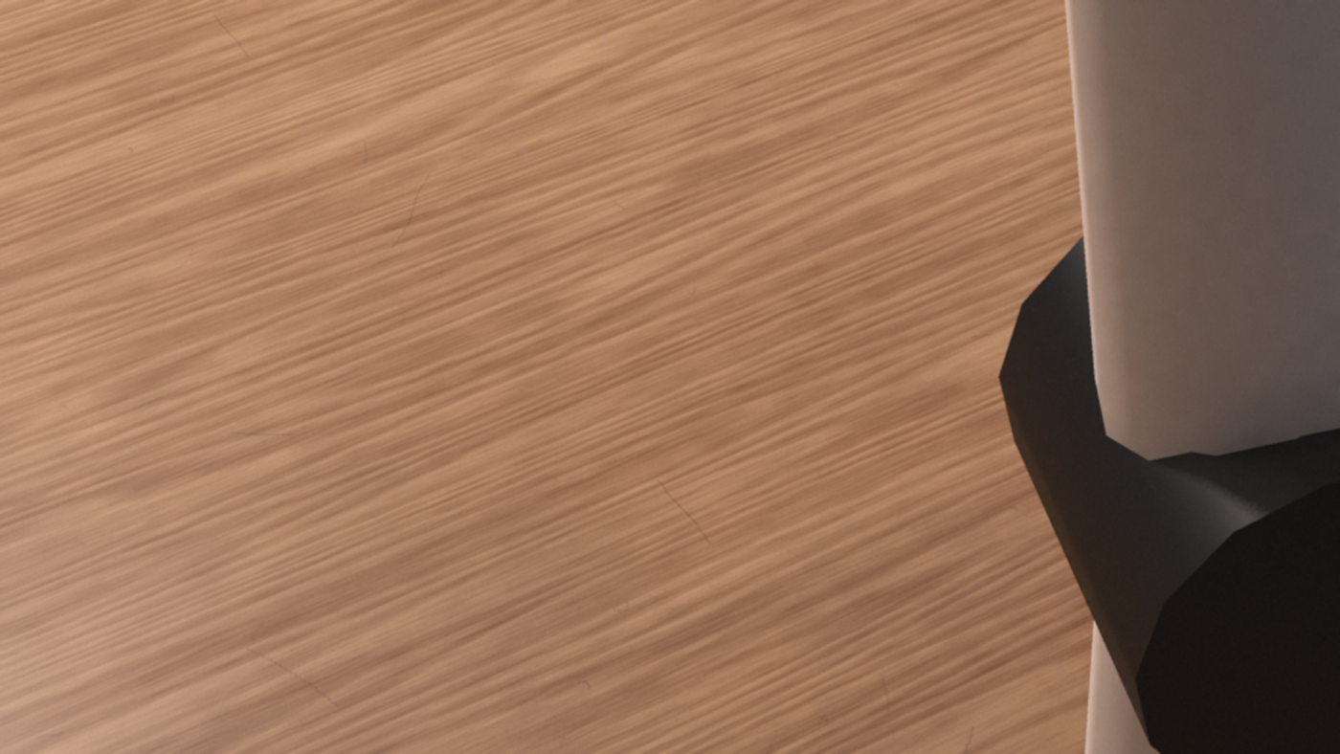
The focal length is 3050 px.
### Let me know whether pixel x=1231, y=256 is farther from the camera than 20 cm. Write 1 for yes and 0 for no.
1

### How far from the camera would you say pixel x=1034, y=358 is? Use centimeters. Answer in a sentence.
The range from the camera to pixel x=1034, y=358 is 51.9 cm.

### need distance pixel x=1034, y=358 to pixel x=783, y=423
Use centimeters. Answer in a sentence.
A straight line from pixel x=1034, y=358 to pixel x=783, y=423 would be 28.8 cm long.

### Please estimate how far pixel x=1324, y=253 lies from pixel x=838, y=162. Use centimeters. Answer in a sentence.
The estimated distance from pixel x=838, y=162 to pixel x=1324, y=253 is 45.7 cm.

